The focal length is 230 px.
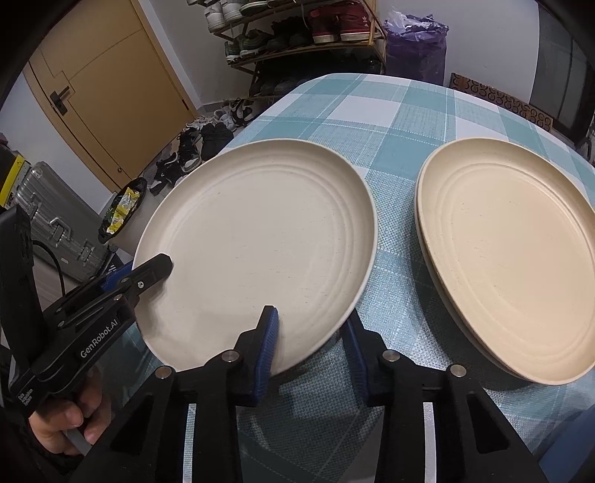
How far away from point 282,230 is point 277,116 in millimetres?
197

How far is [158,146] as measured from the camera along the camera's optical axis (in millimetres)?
1328

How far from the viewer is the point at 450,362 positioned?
0.102 metres

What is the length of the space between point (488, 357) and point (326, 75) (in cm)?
44.8

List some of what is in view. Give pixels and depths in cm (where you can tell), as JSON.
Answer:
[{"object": "teal checked tablecloth", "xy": [393, 110], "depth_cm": 22.1}, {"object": "silver suitcase", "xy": [51, 222]}, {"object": "orange door", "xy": [109, 85]}, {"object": "large cream plate", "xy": [256, 238], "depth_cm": 16.1}]

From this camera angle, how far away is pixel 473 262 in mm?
115

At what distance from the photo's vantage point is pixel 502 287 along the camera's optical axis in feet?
0.335

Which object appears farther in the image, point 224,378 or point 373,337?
point 373,337

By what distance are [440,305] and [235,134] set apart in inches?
52.57

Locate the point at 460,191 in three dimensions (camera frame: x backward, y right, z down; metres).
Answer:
(-0.137, 0.113, -0.049)

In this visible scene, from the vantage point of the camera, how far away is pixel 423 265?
0.132 meters

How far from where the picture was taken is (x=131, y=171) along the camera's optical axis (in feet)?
3.991

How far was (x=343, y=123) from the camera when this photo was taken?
0.729 feet

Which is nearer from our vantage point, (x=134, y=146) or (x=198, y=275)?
(x=198, y=275)

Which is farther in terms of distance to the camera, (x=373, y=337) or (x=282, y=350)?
(x=282, y=350)

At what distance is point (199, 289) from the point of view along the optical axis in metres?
0.153

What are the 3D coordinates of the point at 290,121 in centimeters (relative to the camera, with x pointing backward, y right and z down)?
(-24.7, -2.1, -16.8)

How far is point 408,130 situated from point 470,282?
17.3 cm
